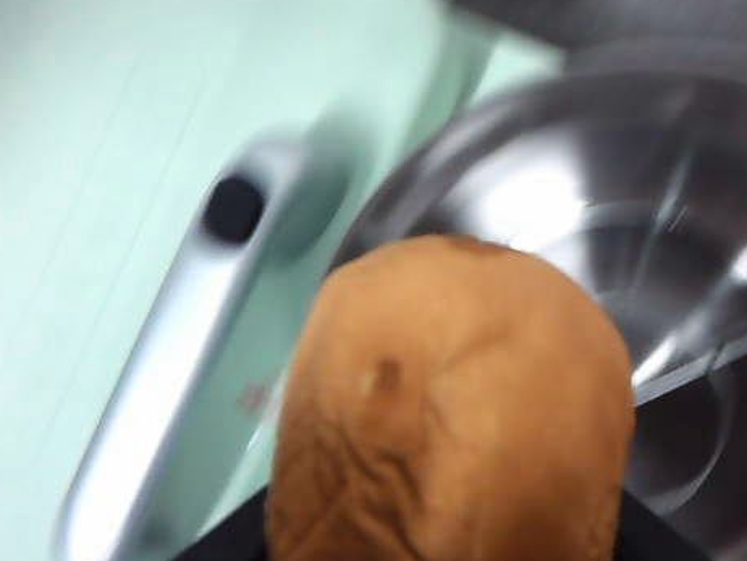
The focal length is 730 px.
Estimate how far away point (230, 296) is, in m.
0.19
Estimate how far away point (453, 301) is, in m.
0.08
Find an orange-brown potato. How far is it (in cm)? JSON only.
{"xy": [448, 476], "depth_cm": 7.5}
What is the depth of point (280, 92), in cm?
22.3
